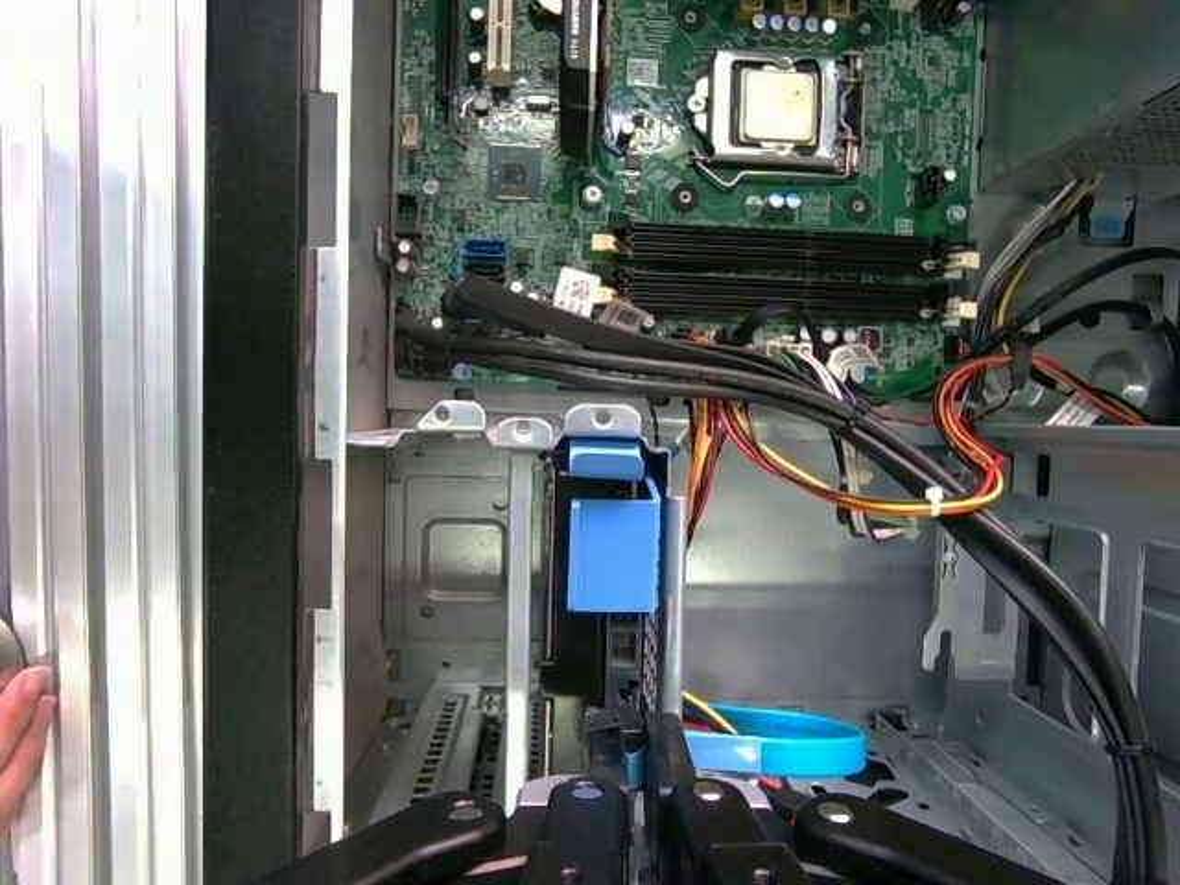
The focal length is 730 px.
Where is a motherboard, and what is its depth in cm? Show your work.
Pixel: (657, 166)
Endpoints: (398, 188), (971, 197)
Span in pixels = sqrt((971 - 398)**2 + (197 - 188)**2) = 573 px
Physical span ~ 24.5 cm
Depth = focal length * physical span / span in pixels = 730 * 24.5 / 573 = 31.2 cm
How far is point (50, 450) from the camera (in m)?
0.311
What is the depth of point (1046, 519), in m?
0.264
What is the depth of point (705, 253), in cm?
30.1
